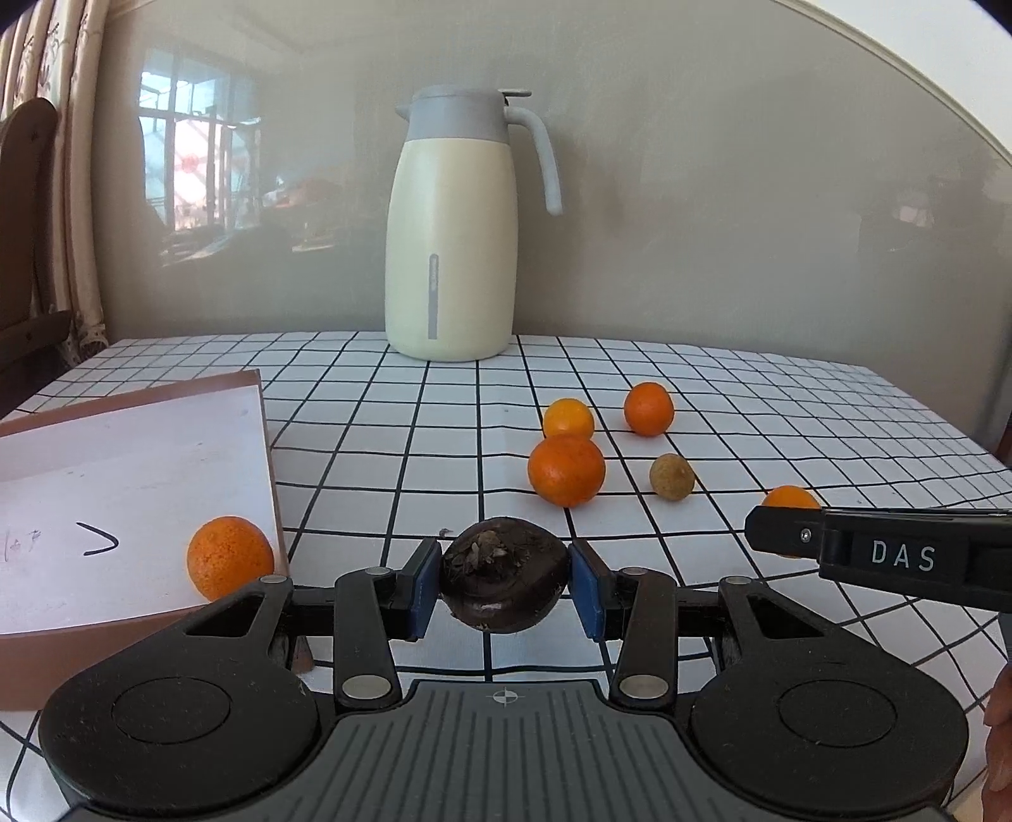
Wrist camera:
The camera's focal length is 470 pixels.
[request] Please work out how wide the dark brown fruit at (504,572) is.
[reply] 3.4 centimetres
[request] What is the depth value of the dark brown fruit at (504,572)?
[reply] 12.7 centimetres
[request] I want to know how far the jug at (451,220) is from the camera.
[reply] 38.2 centimetres
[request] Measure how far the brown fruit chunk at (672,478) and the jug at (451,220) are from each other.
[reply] 28.5 centimetres
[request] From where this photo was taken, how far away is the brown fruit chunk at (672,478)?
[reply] 25.6 centimetres
